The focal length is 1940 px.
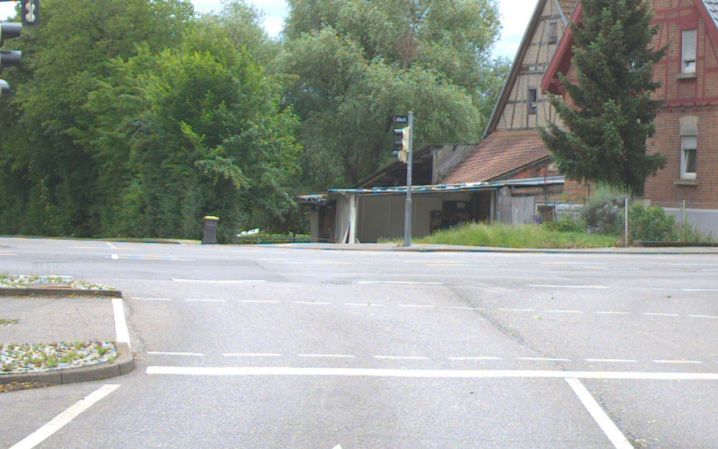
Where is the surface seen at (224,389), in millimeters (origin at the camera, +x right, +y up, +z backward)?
(-972, -1192, -14052)

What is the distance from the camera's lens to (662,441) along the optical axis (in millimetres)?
12171

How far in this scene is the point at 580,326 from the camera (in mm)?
22586

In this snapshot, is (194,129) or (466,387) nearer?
(466,387)

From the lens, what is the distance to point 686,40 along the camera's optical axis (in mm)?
56130

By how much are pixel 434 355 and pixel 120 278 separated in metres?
11.5

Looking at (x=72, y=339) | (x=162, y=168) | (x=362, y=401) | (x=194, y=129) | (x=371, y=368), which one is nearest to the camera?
(x=362, y=401)

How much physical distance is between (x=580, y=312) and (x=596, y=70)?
94.1 feet

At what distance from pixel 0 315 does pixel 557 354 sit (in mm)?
5966

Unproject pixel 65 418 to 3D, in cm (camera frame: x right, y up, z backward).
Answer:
(-183, -121, -1213)

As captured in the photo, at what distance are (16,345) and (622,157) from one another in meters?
38.0

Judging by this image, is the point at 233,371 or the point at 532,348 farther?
the point at 532,348

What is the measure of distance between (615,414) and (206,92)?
55.1 m

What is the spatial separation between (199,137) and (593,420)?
56079 millimetres

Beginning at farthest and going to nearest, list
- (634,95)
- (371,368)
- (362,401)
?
(634,95) → (371,368) → (362,401)

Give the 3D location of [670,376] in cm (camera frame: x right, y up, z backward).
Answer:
(267, -129, -1653)

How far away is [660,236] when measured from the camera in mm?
49497

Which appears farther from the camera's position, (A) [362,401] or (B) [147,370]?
(B) [147,370]

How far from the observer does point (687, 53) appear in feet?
184

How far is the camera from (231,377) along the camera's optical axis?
14913 millimetres

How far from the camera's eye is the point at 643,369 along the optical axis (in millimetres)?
17075

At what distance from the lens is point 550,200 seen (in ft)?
203

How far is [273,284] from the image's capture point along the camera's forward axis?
2838 centimetres
